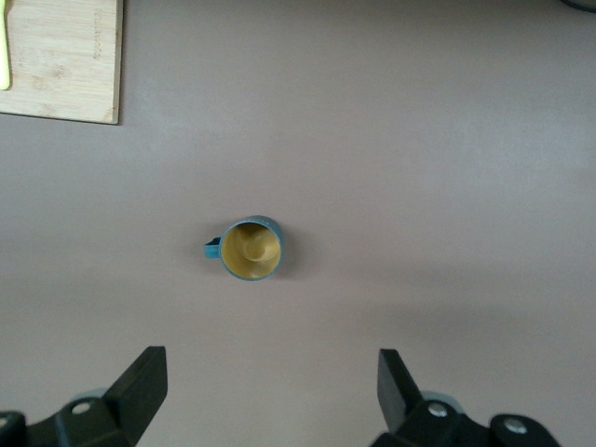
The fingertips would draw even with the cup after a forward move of 41 centimetres.
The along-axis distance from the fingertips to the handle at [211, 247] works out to 33 centimetres.
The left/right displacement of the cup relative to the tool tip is 7 centimetres left.
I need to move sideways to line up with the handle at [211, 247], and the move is 11 centimetres left.
